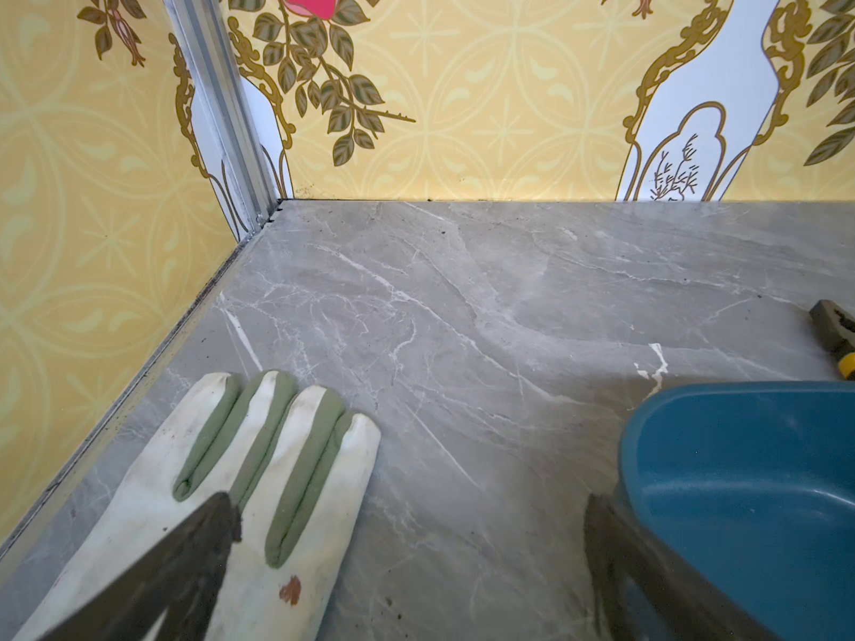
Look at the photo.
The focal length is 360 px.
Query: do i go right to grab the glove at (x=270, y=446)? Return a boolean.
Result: false
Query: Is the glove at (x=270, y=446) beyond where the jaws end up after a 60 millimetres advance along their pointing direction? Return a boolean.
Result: true
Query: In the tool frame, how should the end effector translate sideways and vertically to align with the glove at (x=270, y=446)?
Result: 80 millimetres left, 78 millimetres down
